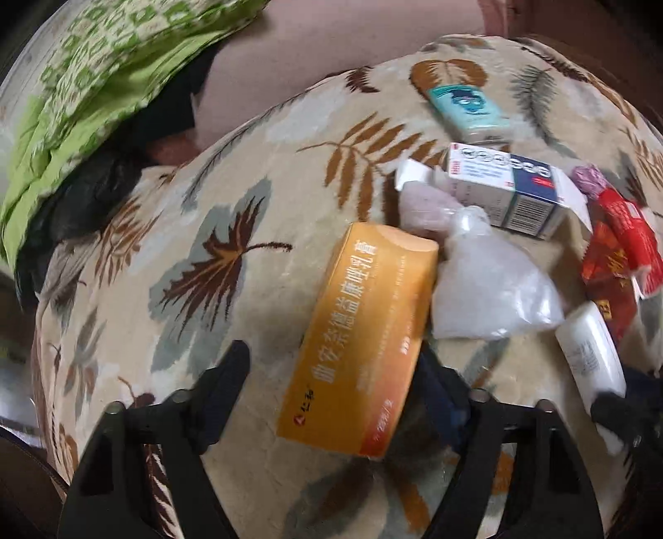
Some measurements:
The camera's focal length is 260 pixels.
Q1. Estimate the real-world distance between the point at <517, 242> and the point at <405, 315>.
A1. 3.7 in

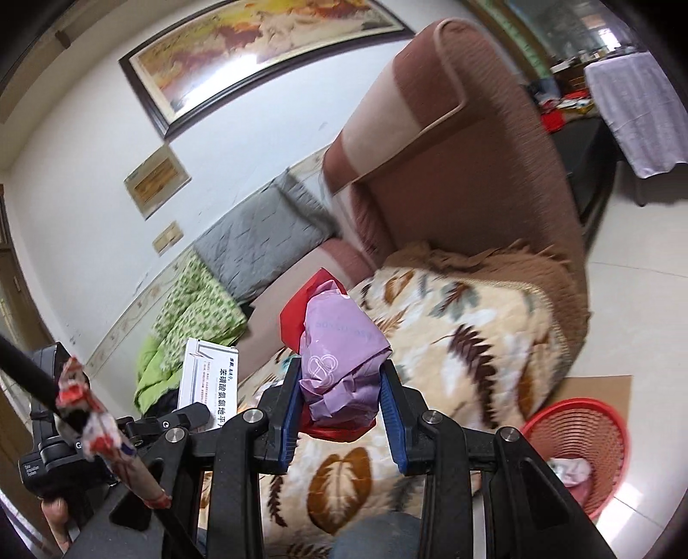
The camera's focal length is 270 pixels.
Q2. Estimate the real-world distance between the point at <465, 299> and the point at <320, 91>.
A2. 55.7 in

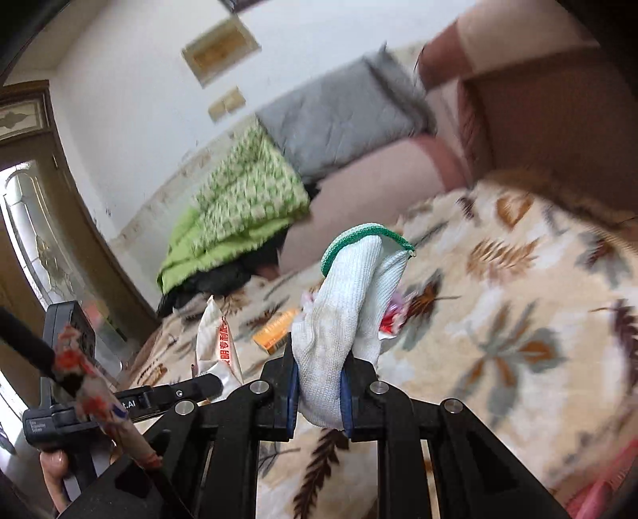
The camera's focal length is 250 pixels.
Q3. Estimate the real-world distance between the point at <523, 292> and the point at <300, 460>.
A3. 14.6 in

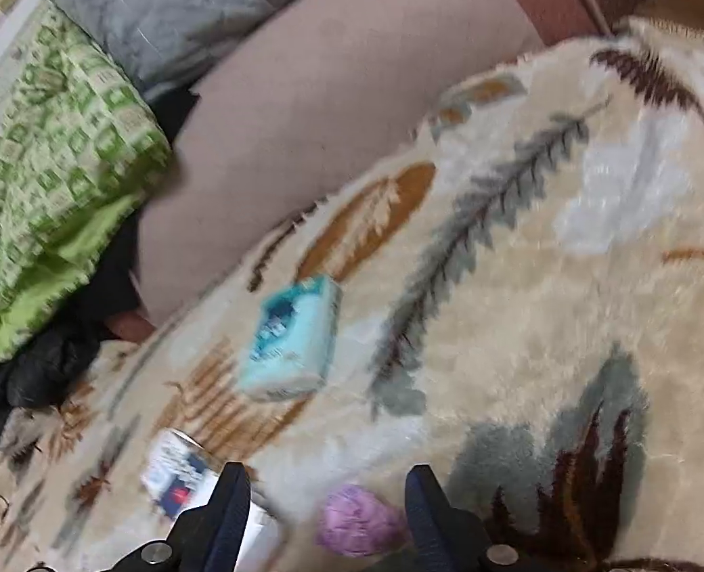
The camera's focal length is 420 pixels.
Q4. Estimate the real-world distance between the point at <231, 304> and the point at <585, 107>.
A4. 13.5 in

